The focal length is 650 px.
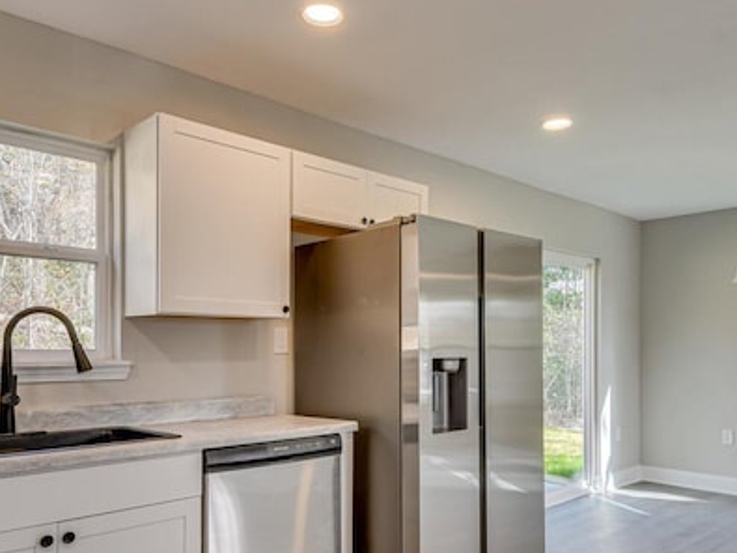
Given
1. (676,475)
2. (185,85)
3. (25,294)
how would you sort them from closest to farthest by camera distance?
(25,294) < (185,85) < (676,475)

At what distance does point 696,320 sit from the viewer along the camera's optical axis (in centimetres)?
578

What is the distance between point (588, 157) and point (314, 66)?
214 centimetres

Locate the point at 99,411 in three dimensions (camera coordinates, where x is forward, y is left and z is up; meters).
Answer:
(2.57, 1.05, -0.53)

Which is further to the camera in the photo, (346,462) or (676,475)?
(676,475)

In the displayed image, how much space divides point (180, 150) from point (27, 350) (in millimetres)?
955

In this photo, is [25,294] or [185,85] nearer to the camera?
[25,294]

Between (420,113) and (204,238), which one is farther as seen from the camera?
(420,113)

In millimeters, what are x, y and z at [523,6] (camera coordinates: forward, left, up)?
(2401, -561, 969)

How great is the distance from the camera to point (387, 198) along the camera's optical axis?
345cm

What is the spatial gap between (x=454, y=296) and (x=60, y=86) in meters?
1.81

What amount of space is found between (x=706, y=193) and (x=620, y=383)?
5.93 ft

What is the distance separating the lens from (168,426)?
2716 millimetres

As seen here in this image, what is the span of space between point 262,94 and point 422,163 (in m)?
1.24

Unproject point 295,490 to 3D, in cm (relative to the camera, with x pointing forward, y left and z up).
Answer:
(256, 29, -85)

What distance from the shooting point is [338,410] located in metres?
3.05

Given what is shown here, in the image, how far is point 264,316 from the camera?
2870 mm

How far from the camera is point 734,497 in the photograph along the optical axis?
207 inches

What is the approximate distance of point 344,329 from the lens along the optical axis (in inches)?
120

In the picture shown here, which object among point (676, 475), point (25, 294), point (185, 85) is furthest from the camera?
point (676, 475)

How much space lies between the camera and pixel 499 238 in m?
3.17

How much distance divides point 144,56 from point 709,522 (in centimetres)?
466

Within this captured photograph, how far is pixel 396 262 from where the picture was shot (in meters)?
2.83
